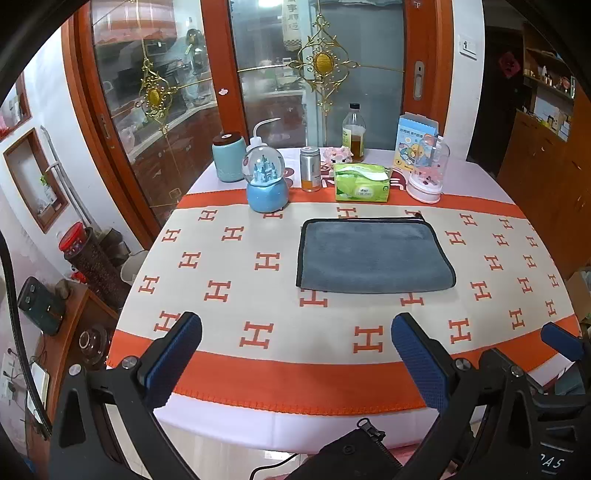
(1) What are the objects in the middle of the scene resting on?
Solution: They are on a table covered with a white and orange cloth patterned with H shapes.
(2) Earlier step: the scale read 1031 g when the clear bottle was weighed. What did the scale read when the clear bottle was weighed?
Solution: The scale read 1031 g.
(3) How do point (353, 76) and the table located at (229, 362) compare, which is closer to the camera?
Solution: the table located at (229, 362)
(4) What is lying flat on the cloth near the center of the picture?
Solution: A dark grey zippered pouch
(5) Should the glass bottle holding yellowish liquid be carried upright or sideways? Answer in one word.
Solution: Upright
